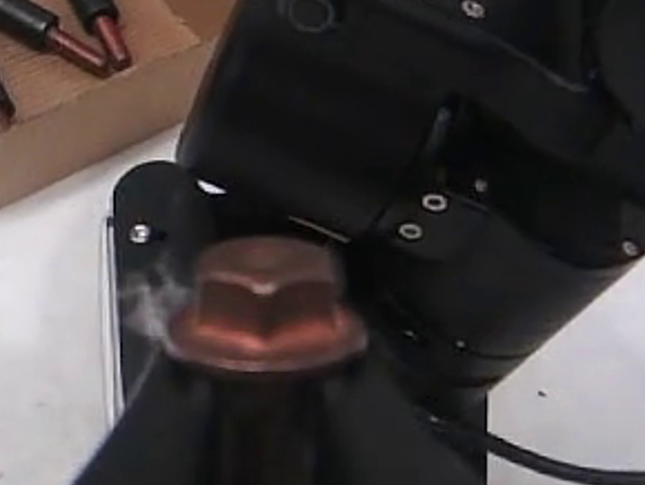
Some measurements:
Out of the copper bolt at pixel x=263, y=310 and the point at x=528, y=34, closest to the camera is the copper bolt at pixel x=263, y=310.
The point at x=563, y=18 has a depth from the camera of 9 inches.
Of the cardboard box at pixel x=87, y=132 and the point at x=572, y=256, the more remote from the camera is the cardboard box at pixel x=87, y=132.
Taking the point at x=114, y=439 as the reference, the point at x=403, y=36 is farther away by 5 inches.
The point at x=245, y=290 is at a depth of 4 inches.
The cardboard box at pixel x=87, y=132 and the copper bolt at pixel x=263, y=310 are 14 inches apart.
